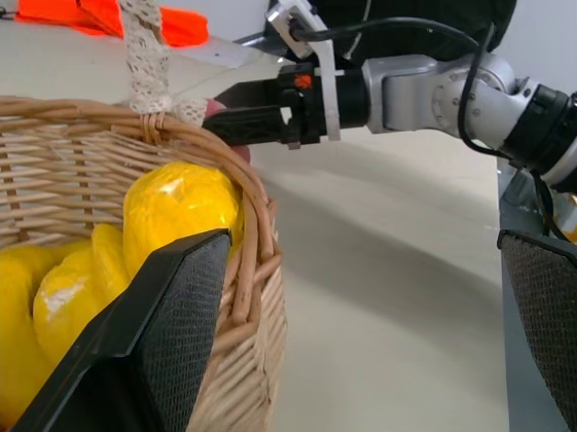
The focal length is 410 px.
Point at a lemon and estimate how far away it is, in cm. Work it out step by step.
Pixel: (179, 201)
Opposite edges: (124, 228), (237, 194)
Span in the image = sqrt((237 - 124)^2 + (228 - 194)^2) = 118 px
True span: about 4.6 cm
Distance = focal length * true span / span in the image = 410 * 4.6 / 118 = 16.0 cm
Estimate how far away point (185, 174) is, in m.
0.17
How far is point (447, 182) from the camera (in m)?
0.46
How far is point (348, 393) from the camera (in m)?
0.22
